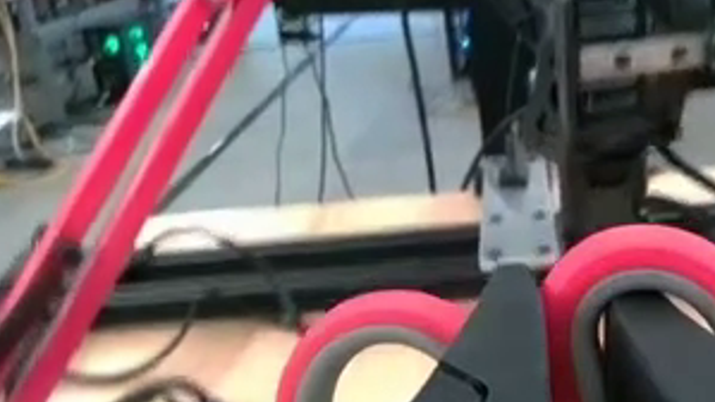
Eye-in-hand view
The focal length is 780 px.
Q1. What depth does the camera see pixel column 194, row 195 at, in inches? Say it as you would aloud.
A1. One hundred twenty-five inches

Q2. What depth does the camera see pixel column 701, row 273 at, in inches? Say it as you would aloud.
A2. Three inches

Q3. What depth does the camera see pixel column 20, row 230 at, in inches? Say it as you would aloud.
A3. One hundred twenty-seven inches

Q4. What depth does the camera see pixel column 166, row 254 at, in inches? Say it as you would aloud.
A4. Twenty-three inches

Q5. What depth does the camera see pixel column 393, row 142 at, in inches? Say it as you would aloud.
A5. One hundred twenty-three inches

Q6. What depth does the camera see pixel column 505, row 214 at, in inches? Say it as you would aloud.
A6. Twenty-one inches

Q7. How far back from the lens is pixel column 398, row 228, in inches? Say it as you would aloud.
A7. Twenty-three inches

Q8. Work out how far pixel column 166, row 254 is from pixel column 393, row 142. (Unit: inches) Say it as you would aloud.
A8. One hundred two inches

